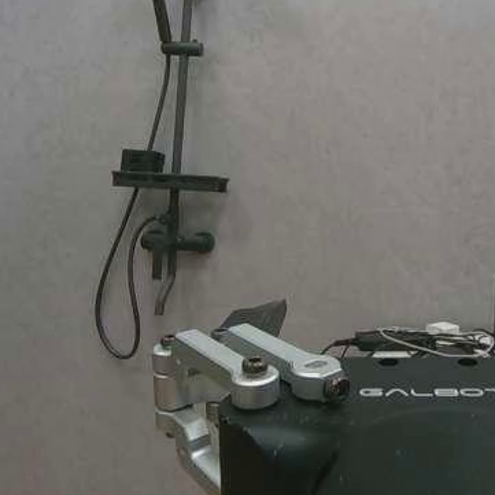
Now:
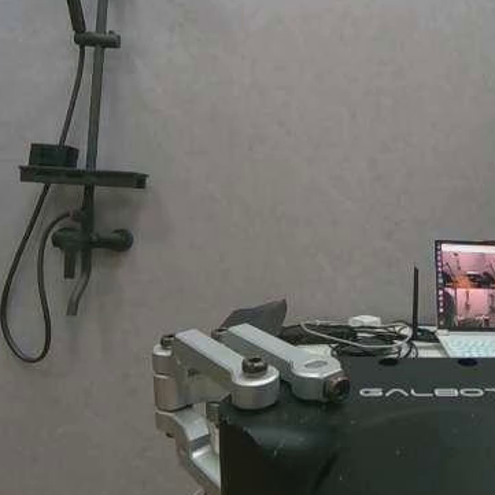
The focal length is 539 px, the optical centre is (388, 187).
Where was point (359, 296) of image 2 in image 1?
[437, 304]
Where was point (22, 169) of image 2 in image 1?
[115, 174]
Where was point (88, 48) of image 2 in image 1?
[174, 57]
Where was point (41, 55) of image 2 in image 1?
[132, 65]
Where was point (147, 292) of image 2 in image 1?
[228, 294]
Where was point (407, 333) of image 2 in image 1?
[489, 343]
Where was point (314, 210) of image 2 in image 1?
[391, 214]
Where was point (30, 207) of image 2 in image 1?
[121, 210]
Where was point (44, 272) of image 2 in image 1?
[134, 272]
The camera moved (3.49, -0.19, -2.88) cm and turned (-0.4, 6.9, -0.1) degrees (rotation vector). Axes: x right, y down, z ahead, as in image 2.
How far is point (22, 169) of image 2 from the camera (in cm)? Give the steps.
In image 1: (115, 174)
Lens distortion: small
With the camera's turn undone = (115, 174) rotated by (0.4, -6.9, 0.1) degrees = (28, 169)
Parallax in x = 28 - 22 = 6 px, too small to triangulate
Depth ≈ 130.6 cm
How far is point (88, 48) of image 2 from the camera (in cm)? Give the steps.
In image 1: (174, 57)
Lens distortion: small
With the camera's turn undone = (174, 57) rotated by (0.4, -6.9, 0.1) degrees = (94, 45)
Parallax in x = 94 - 88 = 6 px, too small to triangulate
Depth ≈ 144.8 cm
